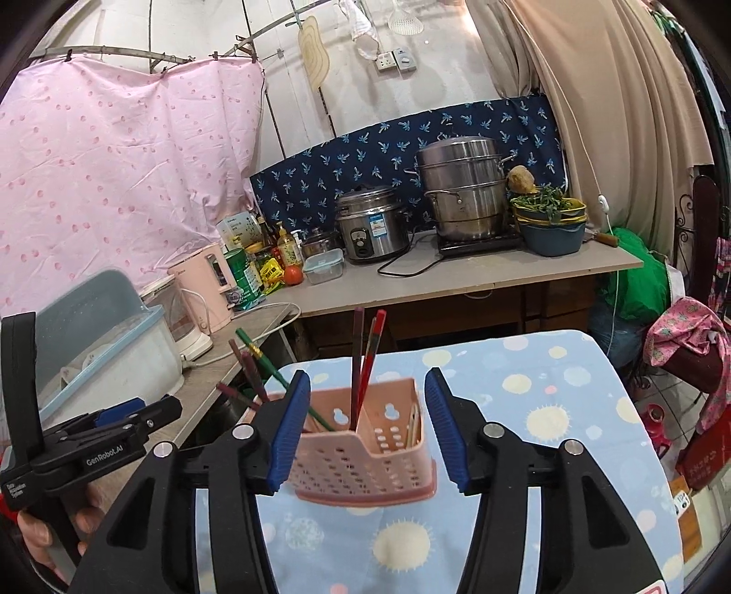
sensor-to-pixel [455, 511] distance: 24.1cm
estimated depth of pixel [372, 435]: 29.3cm
camera-to-pixel [494, 150] distance: 70.8cm
